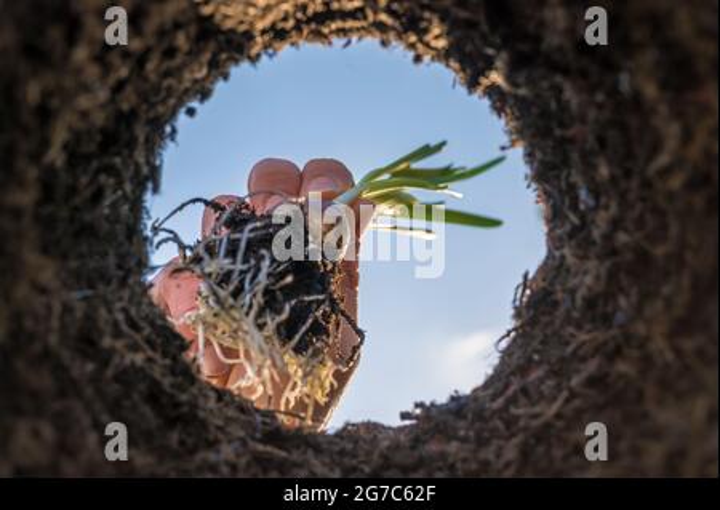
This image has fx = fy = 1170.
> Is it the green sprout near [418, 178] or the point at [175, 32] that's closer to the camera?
The point at [175, 32]
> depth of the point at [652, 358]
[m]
0.279 m
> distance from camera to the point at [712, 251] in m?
0.268 m
